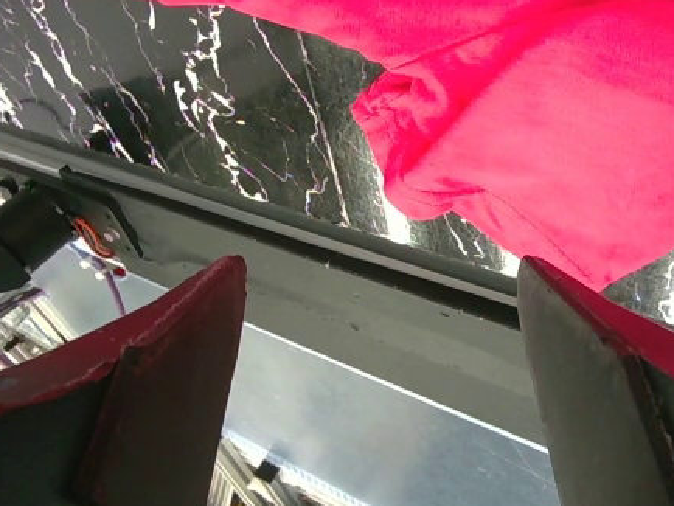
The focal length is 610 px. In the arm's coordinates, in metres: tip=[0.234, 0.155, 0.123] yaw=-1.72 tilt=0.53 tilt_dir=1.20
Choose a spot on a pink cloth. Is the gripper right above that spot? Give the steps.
Pink cloth: at (614, 6)
Spot straight below the gripper: (518, 80)
Gap right in the picture ≈ 0.024 m
Gap up in the picture ≈ 0.033 m
Picture right, in the arm's axes = (cos(yaw), sin(yaw)) = (cos(-1.72), sin(-1.72)) = (-0.149, -0.989)
Picture up, in the arm's axes = (-sin(yaw), cos(yaw)) = (0.989, -0.149)
Move = gap right × picture right + gap up × picture up = 0.024 × (-0.149, -0.989) + 0.033 × (0.989, -0.149) = (0.029, -0.029) m
New position = tip + move = (0.234, 0.155) + (0.029, -0.029) = (0.263, 0.126) m
Distance to move = √(0.029² + (-0.029)²) = 0.041 m
Lined up (within 0.02 m)? 0.041 ≥ 0.02, so no
